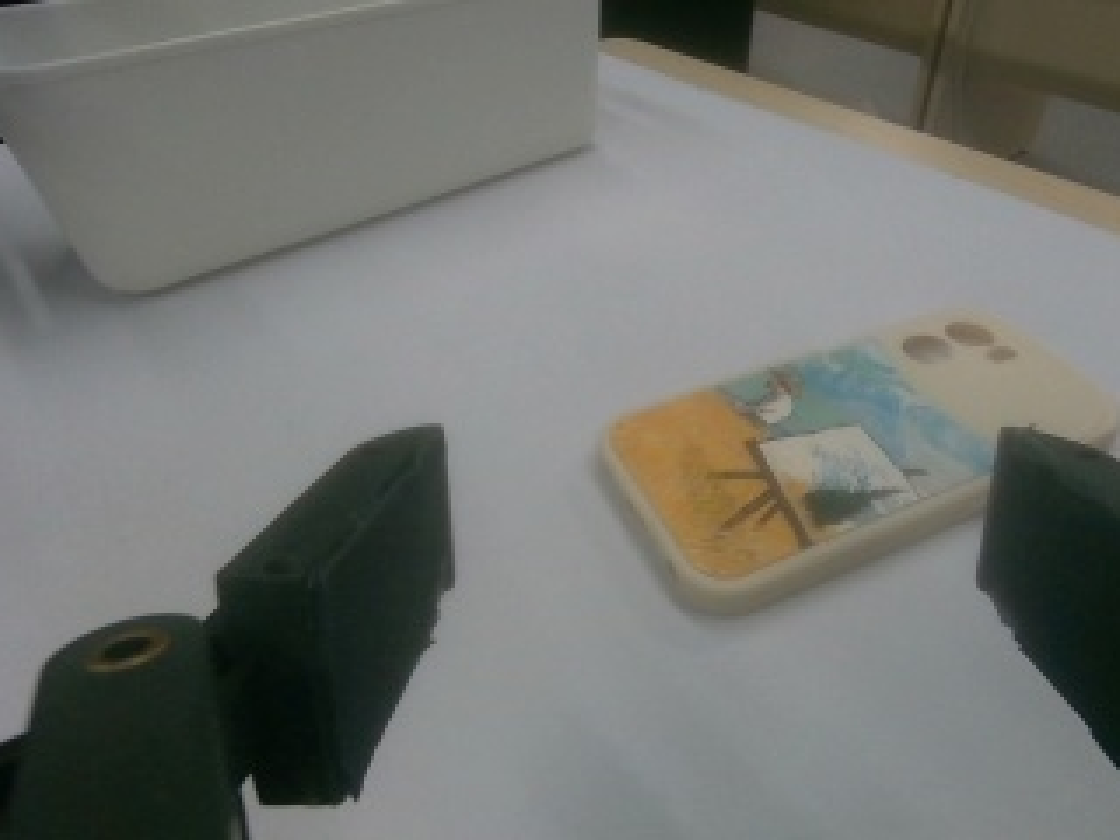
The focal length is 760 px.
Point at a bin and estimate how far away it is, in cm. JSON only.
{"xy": [278, 120], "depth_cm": 31.6}
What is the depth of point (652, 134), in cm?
46.1
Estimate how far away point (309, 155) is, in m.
0.33
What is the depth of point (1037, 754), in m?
0.18
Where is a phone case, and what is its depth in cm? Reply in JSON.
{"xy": [855, 456], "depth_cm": 23.4}
